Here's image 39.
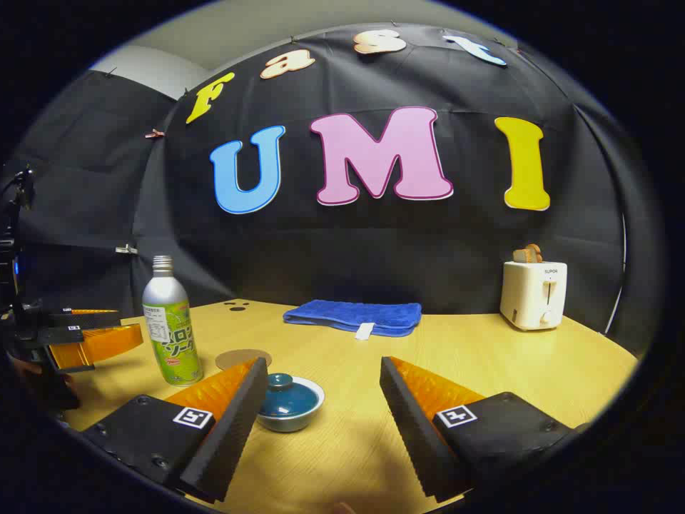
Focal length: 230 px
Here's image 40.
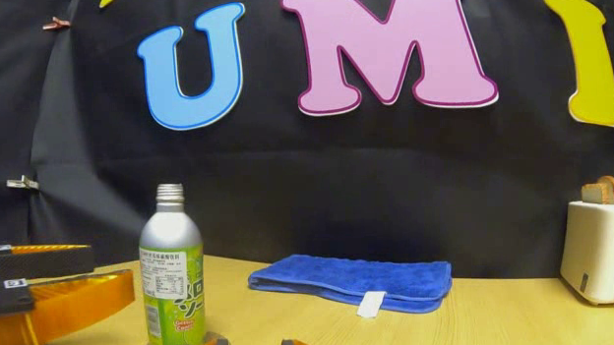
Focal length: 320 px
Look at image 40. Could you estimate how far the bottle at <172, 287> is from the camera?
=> 237 mm
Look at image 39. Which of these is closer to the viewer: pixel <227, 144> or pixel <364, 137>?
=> Pixel <364, 137>
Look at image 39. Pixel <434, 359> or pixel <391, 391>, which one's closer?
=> Pixel <391, 391>
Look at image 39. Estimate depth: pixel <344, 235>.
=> 635 mm
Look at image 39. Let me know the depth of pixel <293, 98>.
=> 598 mm
